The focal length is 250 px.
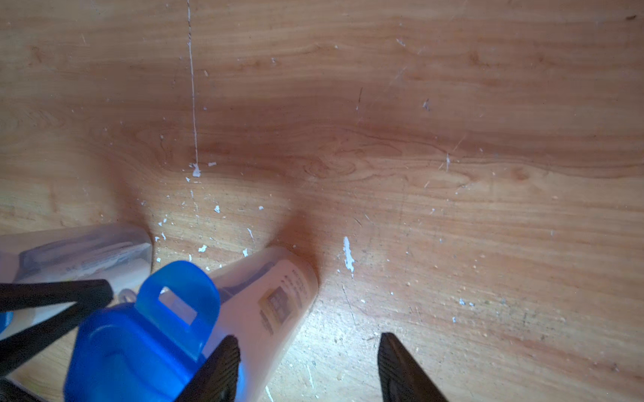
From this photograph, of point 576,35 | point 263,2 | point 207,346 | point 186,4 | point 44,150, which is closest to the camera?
point 207,346

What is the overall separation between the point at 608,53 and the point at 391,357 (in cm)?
22.4

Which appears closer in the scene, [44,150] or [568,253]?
[568,253]

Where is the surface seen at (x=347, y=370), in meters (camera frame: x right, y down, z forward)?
(0.022, 0.141, 0.224)

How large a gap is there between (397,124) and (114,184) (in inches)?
12.88

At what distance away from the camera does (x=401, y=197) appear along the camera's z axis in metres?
0.20

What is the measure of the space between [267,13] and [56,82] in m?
0.31

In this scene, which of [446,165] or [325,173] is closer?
[446,165]

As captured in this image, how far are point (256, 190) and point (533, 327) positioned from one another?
23.9 centimetres

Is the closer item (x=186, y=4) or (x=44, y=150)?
(x=186, y=4)

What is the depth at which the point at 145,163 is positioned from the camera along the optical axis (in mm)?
279

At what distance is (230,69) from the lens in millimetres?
243

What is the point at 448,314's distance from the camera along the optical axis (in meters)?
0.20

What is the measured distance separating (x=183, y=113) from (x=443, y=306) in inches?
11.69

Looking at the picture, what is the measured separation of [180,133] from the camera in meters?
0.26

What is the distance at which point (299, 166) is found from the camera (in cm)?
22.8

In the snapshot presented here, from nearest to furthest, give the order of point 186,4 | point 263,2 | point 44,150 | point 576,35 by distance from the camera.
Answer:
point 576,35, point 263,2, point 186,4, point 44,150

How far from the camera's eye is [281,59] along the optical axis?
0.750 ft

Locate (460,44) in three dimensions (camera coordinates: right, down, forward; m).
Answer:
(0.100, -0.106, 0.190)

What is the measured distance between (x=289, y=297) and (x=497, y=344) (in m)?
0.16

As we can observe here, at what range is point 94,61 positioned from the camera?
29.4cm

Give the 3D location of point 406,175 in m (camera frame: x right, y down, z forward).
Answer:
(0.066, -0.018, 0.204)

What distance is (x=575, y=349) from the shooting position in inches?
7.02
